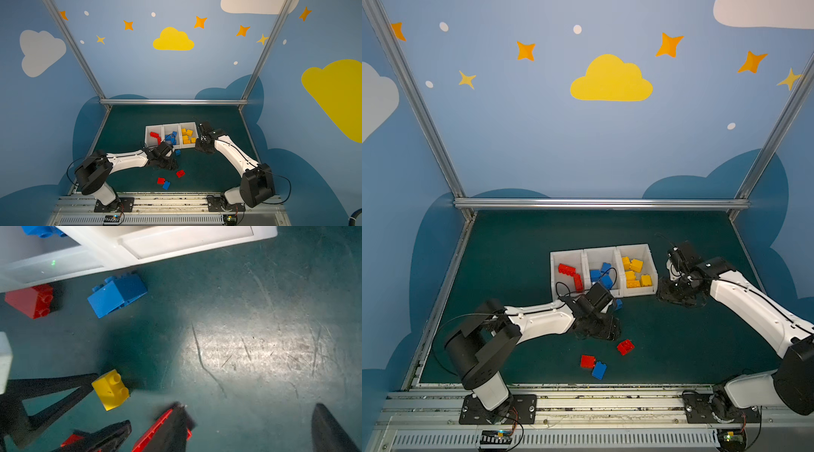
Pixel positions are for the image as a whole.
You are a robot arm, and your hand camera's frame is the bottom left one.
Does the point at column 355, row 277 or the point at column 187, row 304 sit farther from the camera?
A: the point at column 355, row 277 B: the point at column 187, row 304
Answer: B
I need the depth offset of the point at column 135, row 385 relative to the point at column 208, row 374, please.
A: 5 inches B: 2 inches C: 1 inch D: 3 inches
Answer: B
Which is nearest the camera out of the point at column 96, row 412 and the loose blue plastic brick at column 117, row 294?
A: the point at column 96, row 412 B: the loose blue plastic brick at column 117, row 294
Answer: B
